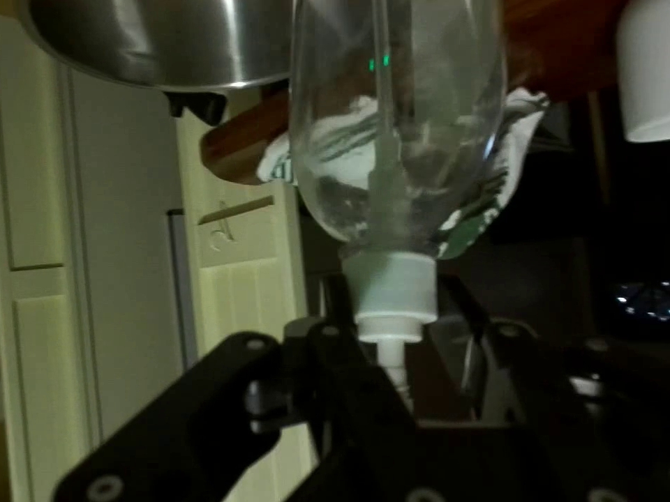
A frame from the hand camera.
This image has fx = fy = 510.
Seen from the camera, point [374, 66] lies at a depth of 15.5 cm.
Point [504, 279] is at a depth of 342.9 cm.
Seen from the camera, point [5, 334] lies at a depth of 130.4 cm.
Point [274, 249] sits 83.3 cm from the camera.
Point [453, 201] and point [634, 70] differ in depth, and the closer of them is point [453, 201].
